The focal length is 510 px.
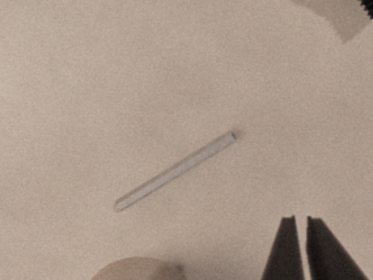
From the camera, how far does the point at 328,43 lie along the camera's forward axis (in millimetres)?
172

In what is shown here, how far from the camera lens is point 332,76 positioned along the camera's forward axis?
17.4 cm

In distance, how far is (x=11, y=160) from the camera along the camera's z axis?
0.202 m

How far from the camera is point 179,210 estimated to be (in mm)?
197

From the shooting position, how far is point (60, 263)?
8.32 inches

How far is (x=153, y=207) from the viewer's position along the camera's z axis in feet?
0.650

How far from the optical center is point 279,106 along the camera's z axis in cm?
18.0

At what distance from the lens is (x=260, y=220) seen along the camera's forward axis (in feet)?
0.632

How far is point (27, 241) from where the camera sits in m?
0.211
